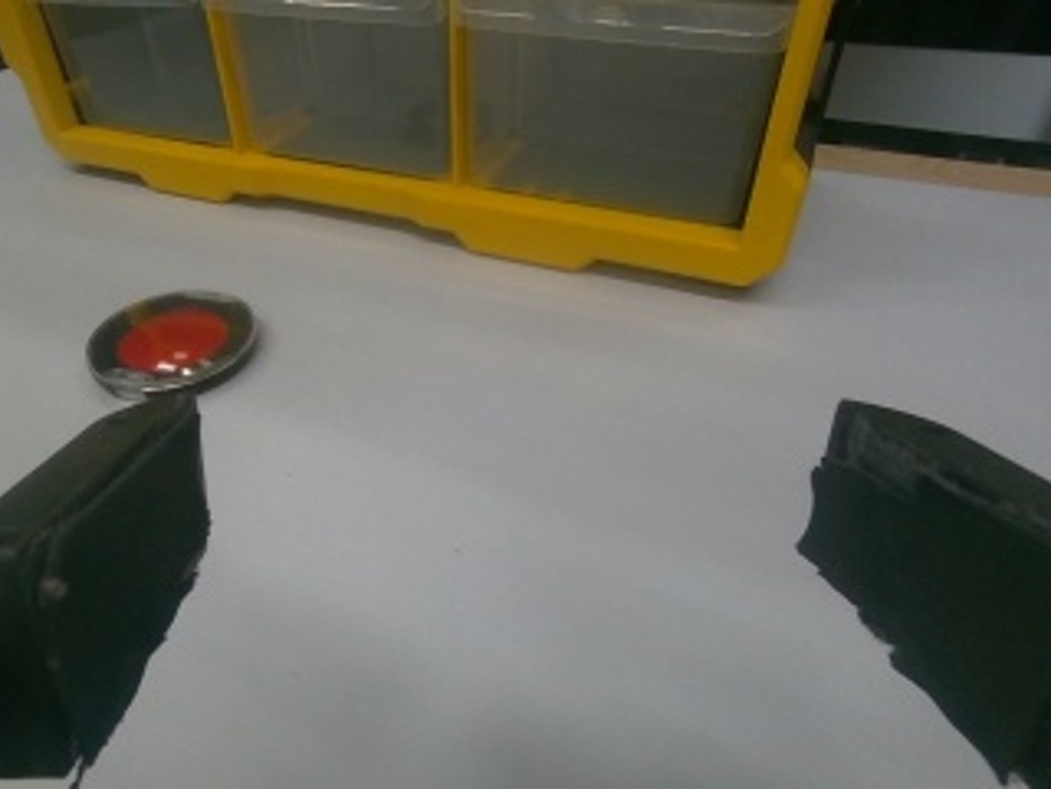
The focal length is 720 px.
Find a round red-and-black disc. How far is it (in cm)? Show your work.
Location: (178, 340)
Edge pixels: (87, 353), (253, 333)
Size in pixels = sqrt((253 - 87)^2 + (353 - 333)^2) = 167 px
Physical size: about 6.1 cm
Distance = focal length * physical size / size in pixels = 720 * 6.1 / 167 = 26.3 cm
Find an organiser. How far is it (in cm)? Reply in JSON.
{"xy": [569, 129], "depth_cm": 28.2}
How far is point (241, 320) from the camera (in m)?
0.272
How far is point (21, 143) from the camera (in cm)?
45.9
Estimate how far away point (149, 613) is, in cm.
7.6
